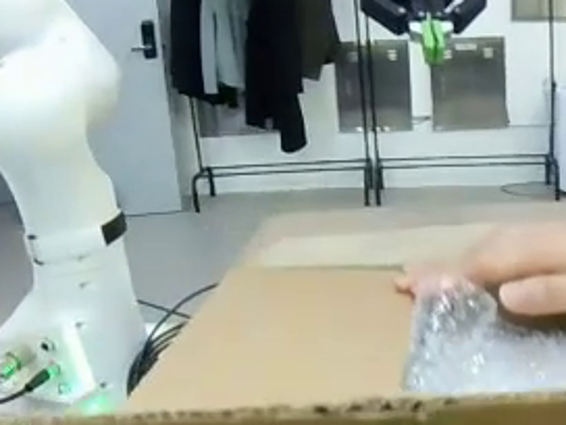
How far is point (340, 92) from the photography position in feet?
13.740

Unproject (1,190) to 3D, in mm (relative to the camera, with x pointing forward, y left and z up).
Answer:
(4761, 1899, 170)

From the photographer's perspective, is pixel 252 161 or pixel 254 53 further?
pixel 252 161

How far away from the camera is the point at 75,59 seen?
0.769 meters

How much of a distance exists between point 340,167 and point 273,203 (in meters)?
0.439

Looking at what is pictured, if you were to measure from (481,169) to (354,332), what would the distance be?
3.941 meters

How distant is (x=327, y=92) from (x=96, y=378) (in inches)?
138.76

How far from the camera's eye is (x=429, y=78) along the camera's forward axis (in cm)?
406.5

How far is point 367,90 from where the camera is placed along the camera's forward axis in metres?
4.124

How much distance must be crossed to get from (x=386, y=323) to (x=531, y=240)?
0.100m

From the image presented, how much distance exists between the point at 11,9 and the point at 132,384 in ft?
1.402

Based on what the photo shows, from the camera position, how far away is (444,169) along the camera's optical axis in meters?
4.193

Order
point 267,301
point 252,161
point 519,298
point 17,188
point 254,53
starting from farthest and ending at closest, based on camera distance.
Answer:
1. point 252,161
2. point 254,53
3. point 17,188
4. point 267,301
5. point 519,298

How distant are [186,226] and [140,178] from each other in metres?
0.473

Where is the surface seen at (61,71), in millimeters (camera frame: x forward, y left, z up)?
(738, 230, 146)

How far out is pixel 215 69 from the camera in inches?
157.79

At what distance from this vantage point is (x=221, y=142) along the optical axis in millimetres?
4396

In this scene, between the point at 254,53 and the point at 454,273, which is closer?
the point at 454,273

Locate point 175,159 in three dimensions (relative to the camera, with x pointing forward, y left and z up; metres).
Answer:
(4.207, 0.613, 0.305)

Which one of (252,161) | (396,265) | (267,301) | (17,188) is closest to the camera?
(267,301)

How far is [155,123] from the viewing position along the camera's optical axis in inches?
163.42

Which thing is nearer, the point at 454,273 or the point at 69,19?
the point at 454,273

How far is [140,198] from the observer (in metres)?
4.290
